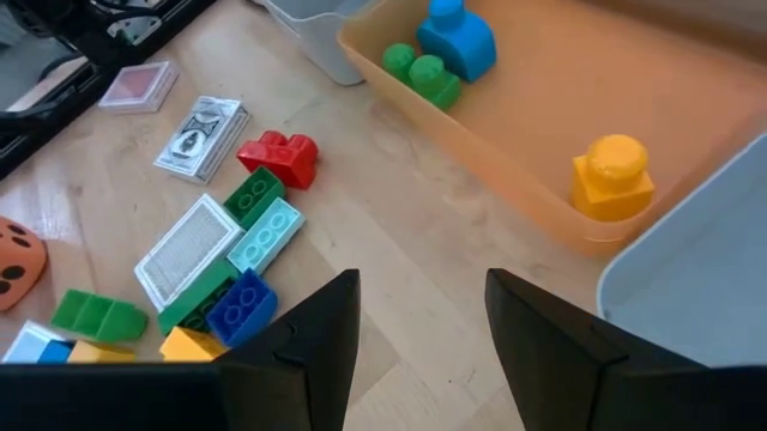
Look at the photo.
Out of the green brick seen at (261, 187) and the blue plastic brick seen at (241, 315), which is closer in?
the blue plastic brick

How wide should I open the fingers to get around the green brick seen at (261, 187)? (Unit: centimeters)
4.7 centimeters

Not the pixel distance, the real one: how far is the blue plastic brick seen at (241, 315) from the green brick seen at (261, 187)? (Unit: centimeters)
10.8 centimeters

